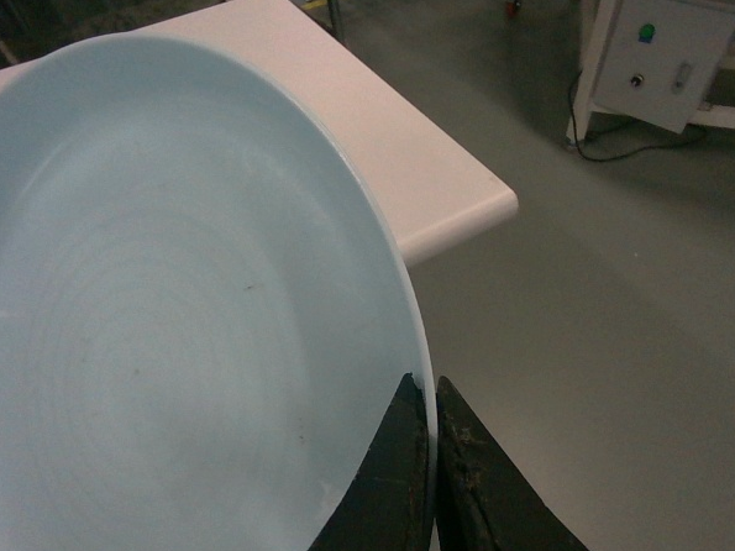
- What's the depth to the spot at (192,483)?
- around 12.6 cm
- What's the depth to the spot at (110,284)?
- around 14.1 cm
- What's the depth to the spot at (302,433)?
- around 11.1 cm
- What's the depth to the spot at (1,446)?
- around 14.6 cm
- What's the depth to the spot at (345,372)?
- around 10.6 cm
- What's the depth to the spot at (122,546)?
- around 12.9 cm
